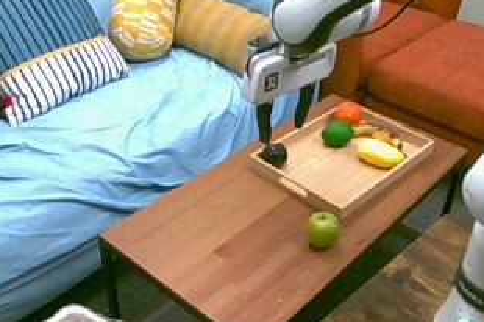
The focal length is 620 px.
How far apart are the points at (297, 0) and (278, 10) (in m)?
0.034
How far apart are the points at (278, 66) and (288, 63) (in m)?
0.022
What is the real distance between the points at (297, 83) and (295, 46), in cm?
20.1
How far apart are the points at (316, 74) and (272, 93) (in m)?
0.109
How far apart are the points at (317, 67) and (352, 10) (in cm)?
28.6
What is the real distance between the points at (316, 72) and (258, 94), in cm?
14.2
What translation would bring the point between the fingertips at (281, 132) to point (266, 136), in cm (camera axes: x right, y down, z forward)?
-3.1, 1.0, -3.6
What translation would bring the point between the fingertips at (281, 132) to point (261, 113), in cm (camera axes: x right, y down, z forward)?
-4.1, -2.9, -6.3
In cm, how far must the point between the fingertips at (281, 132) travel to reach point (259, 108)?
8.8
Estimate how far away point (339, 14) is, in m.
0.823
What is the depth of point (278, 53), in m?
1.023
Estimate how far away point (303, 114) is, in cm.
114.7
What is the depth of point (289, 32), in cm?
87.0
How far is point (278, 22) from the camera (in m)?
0.878
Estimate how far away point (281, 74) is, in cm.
103.9
